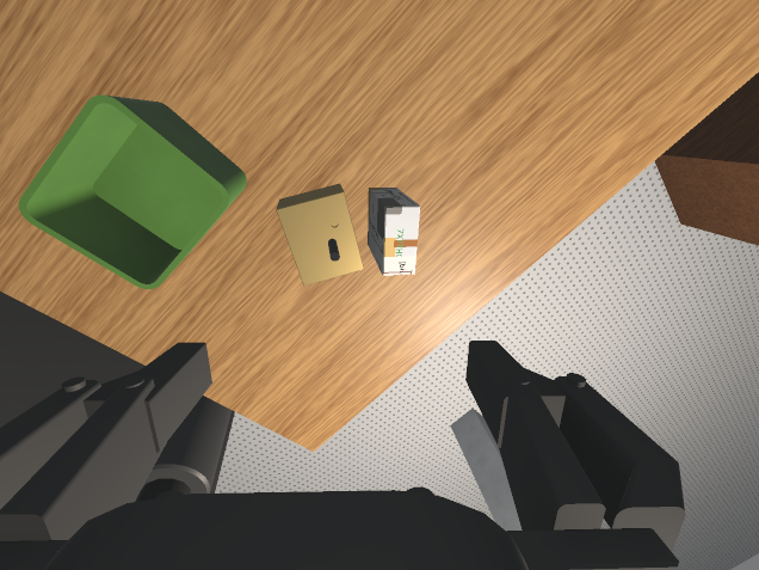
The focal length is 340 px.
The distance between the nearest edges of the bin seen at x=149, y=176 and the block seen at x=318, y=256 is 0.027 m.
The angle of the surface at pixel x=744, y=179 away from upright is 0 deg.
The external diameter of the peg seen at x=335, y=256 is 0.007 m.
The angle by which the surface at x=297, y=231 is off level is 0 deg.
